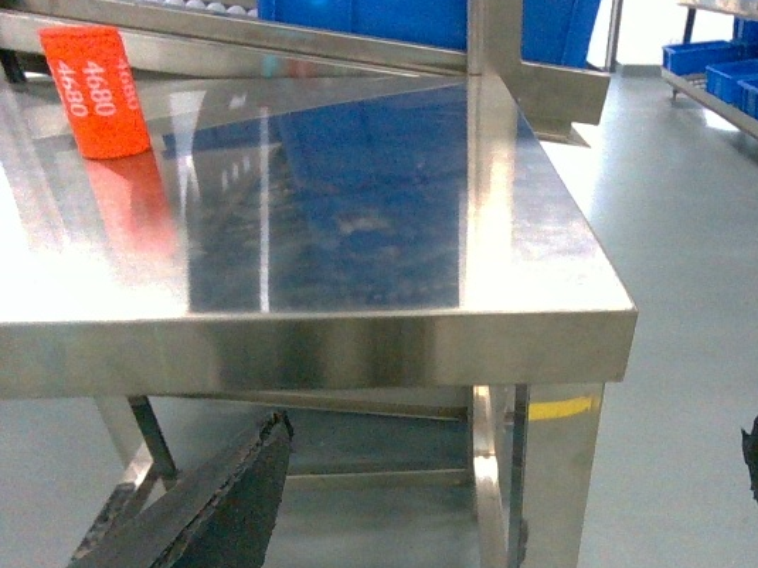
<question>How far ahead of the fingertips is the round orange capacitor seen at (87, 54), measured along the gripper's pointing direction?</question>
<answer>32.6 cm</answer>
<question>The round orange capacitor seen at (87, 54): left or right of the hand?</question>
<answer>left</answer>
